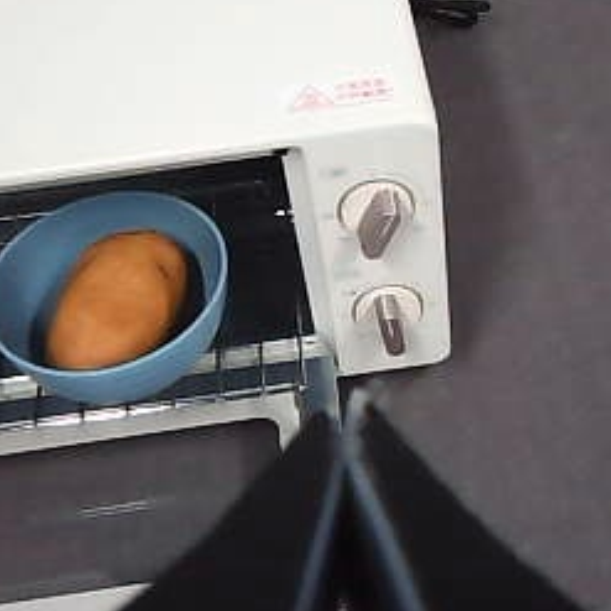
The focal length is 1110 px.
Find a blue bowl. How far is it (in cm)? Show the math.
Pixel: (28, 273)
Endpoints: (105, 196), (105, 404)
Apparent size = 404 - 196 = 208 px
Actual size ~ 11.0 cm
Distance = focal length * actual size / apparent size = 1110 * 11.0 / 208 = 58.7 cm
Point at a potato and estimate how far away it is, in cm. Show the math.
Pixel: (117, 310)
Endpoints: (94, 366), (148, 230)
Apparent size = sqrt((148 - 94)**2 + (366 - 230)**2) = 146 px
Actual size ~ 7.4 cm
Distance = focal length * actual size / apparent size = 1110 * 7.4 / 146 = 56.3 cm
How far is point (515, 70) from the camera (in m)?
0.860
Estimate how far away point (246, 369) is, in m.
0.623
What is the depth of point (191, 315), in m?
0.575
